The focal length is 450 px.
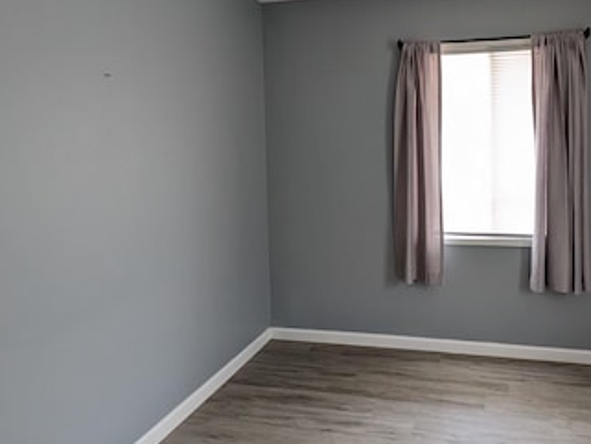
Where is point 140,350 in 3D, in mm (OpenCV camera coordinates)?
(-670, 577, 2435)

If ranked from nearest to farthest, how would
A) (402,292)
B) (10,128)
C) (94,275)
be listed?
(10,128)
(94,275)
(402,292)

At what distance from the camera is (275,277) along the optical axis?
3.54m

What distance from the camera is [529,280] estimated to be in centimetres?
275

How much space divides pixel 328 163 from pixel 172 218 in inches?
45.4

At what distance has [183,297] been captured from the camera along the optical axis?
2.69 m

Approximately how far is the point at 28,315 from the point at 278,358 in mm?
1729

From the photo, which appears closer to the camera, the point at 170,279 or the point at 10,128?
the point at 10,128

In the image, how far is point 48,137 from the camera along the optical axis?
1901 millimetres

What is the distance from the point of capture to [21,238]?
1.84m

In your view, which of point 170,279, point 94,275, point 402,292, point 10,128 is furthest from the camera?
point 402,292

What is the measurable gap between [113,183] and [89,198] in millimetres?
134

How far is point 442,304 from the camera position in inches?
120

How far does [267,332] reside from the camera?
3.59 m

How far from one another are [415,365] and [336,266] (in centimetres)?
86

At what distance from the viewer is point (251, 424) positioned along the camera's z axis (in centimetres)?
258

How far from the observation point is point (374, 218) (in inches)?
124

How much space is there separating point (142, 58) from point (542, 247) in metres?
2.45

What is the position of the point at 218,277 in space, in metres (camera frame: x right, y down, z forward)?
(-0.41, 0.31, 2.97)

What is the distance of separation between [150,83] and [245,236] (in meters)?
1.24

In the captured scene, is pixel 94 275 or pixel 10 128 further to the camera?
pixel 94 275

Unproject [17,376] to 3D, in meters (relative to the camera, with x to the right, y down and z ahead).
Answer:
(-0.90, 0.50, 1.89)

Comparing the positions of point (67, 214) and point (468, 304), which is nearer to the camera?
point (67, 214)
